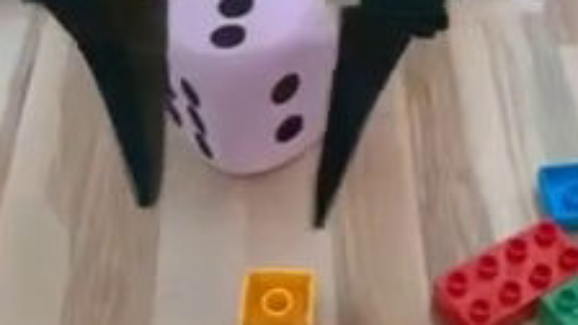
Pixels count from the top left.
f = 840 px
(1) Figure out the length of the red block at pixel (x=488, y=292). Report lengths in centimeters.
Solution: 6.5 cm.
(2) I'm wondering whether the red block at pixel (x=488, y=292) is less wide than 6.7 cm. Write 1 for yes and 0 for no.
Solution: 1
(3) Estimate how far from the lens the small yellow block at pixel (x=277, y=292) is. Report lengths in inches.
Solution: 14.8 in.
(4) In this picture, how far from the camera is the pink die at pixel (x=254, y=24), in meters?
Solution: 0.393 m.
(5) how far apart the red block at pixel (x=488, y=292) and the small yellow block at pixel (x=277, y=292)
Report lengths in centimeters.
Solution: 9.3 cm.
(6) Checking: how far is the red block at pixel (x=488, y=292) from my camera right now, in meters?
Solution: 0.368 m.
